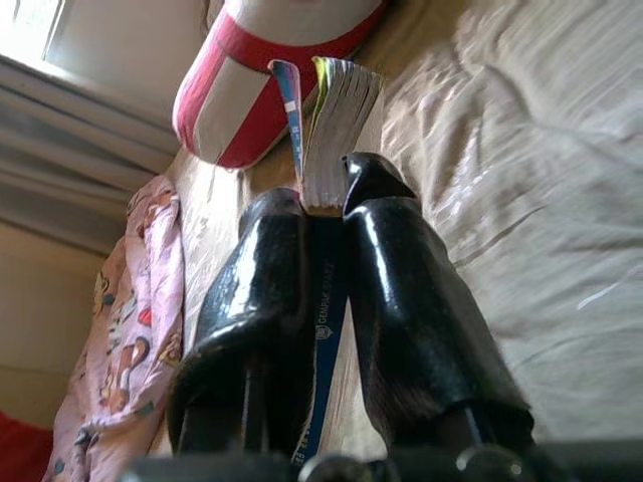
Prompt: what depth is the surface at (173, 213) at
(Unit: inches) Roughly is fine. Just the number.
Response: 47

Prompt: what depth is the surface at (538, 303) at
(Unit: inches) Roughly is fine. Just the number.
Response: 10

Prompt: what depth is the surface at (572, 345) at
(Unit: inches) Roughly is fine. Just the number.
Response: 9

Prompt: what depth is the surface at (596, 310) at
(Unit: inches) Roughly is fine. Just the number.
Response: 9

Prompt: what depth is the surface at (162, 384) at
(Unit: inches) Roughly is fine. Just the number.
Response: 29

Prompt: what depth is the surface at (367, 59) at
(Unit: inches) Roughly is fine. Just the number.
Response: 23

